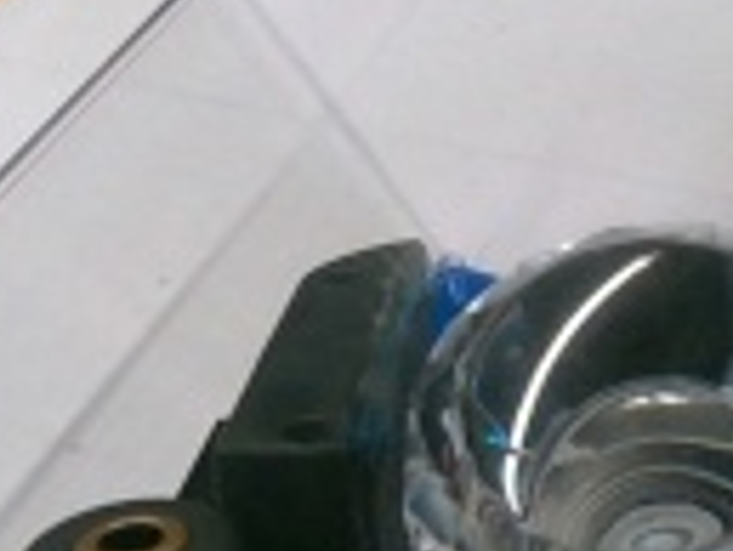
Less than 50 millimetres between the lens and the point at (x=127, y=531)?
no
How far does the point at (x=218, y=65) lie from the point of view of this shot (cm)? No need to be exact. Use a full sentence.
The camera is separated from the point at (x=218, y=65) by 26 centimetres.
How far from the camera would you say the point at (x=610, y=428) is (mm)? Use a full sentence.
The z-distance from the camera to the point at (x=610, y=428) is 86 millimetres.
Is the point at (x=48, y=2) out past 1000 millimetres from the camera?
no
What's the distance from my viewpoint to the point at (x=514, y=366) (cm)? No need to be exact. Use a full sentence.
The point at (x=514, y=366) lies at roughly 9 centimetres from the camera.
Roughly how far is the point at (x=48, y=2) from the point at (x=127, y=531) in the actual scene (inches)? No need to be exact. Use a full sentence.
From the point at (x=48, y=2) to the point at (x=127, y=531) it is 15 inches.
